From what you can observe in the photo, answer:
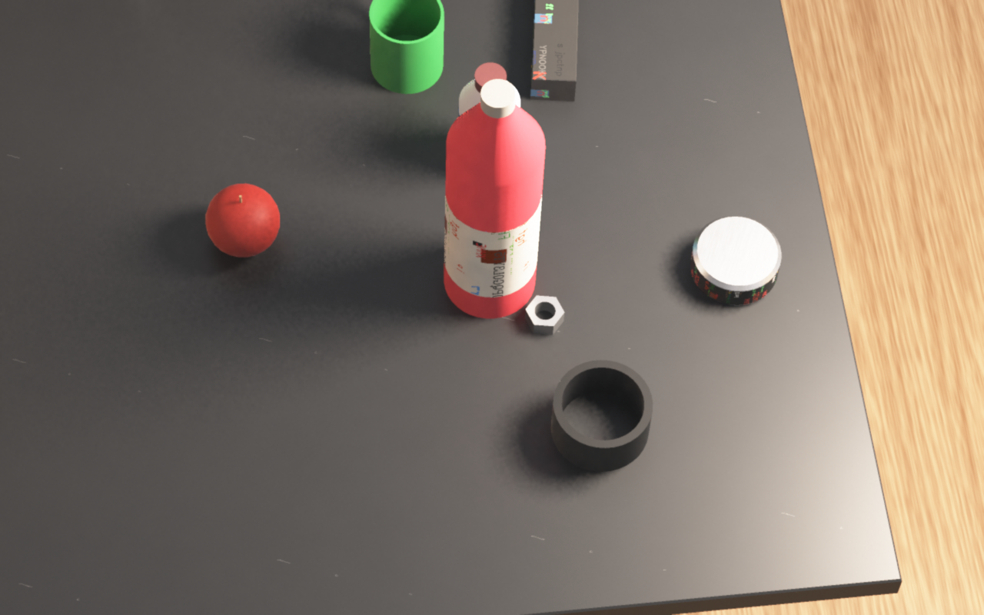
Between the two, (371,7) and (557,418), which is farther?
(371,7)

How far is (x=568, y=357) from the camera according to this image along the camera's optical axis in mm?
2522

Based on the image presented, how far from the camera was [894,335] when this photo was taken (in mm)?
3444

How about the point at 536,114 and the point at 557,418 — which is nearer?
the point at 557,418

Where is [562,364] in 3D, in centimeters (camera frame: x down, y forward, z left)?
(5.3, 251.8, -6.7)

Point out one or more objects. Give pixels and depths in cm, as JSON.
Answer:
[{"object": "nut", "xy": [546, 306], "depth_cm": 253.9}]

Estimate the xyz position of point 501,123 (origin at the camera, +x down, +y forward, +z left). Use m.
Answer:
(-0.159, 2.307, -0.008)

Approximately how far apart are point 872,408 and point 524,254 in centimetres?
104.7

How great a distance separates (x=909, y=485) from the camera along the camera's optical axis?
3335mm

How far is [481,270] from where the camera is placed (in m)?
2.467

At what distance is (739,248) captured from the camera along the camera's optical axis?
2.546 meters

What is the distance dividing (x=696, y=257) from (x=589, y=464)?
23.8cm

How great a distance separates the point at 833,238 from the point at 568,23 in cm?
94.2

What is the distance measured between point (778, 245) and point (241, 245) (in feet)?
1.683

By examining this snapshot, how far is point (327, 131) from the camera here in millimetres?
2645

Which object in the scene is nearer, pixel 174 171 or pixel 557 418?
pixel 557 418

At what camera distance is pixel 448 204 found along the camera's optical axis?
2.419m

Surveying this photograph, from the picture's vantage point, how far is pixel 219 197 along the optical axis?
8.310ft
